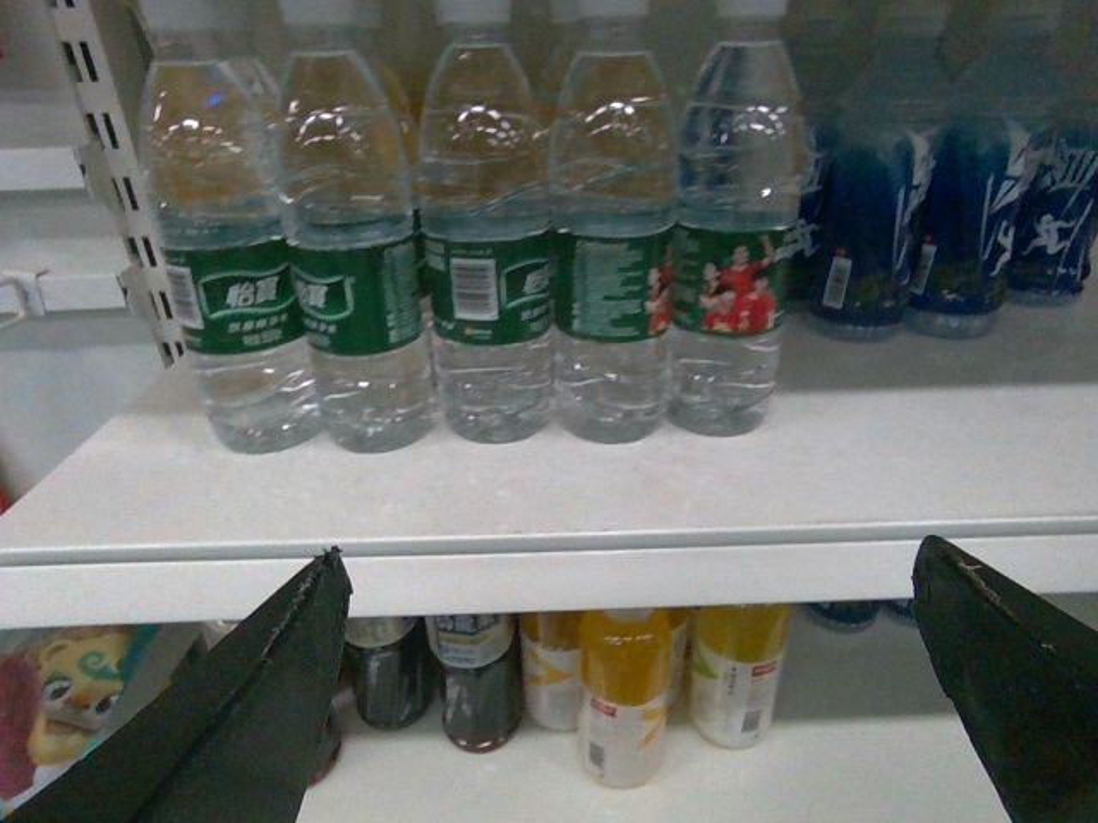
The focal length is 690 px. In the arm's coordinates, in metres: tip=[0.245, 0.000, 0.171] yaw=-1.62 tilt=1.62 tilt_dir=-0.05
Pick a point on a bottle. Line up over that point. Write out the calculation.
Bottle: pixel (208, 163)
Where the gripper would land: below the image
Error right in the image ~ -0.171 m
Error up in the image ~ 0.255 m
Image right, in the arm's axes = (cos(yaw), sin(yaw)) = (cos(-1.62), sin(-1.62)) = (-0.049, -0.999)
Image up, in the arm's axes = (-sin(yaw), cos(yaw)) = (0.999, -0.049)
Move = error right * image right + error up * image up = -0.171 * (-0.049, -0.999) + 0.255 * (0.999, -0.049) = (0.263, 0.158) m
New position = tip + move = (0.245, 0.000) + (0.263, 0.158) = (0.508, 0.158) m
Length of the move = sqrt(0.263**2 + 0.158**2) = 0.307 m
Lined up before moving (within 0.02 m)? 0.307 >= 0.02, so no
